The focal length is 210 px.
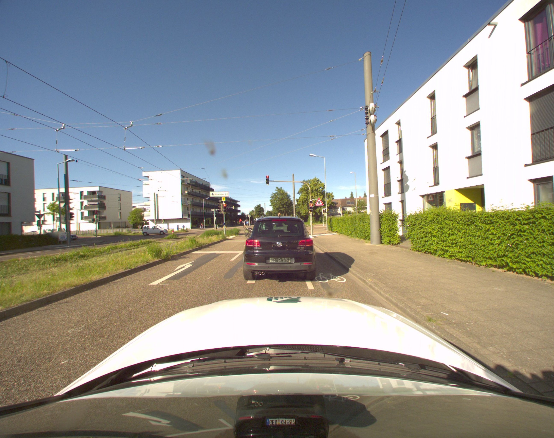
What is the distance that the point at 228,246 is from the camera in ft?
40.5

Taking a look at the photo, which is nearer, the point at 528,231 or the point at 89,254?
the point at 528,231

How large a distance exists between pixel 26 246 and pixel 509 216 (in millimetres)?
30606

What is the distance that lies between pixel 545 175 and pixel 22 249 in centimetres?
3261

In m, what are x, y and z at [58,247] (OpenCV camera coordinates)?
(-19.50, 2.61, 18.14)

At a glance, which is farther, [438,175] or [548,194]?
[438,175]

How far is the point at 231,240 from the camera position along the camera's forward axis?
54.5 ft

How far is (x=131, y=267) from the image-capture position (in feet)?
21.0

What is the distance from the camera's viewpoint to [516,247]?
464 centimetres

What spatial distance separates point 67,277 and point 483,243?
11.2 meters

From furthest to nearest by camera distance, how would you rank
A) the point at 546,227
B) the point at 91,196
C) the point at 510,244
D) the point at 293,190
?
1. the point at 91,196
2. the point at 293,190
3. the point at 510,244
4. the point at 546,227

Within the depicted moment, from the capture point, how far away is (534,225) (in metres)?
4.29

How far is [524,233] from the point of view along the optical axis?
14.6 feet

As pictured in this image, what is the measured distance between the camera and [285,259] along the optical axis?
15.4 ft

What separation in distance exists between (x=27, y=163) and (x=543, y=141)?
3830cm

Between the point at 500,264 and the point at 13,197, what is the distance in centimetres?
3532

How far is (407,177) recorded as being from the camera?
46.4ft

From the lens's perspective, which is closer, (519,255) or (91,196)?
(519,255)

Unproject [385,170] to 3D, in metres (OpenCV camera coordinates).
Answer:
(8.79, -3.92, 17.37)

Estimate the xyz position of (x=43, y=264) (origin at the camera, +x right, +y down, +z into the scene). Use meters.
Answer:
(-9.66, 1.85, 8.43)

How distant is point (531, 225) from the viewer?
171 inches

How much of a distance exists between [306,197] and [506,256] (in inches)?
1731

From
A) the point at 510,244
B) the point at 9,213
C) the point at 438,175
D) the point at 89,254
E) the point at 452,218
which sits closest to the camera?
the point at 510,244
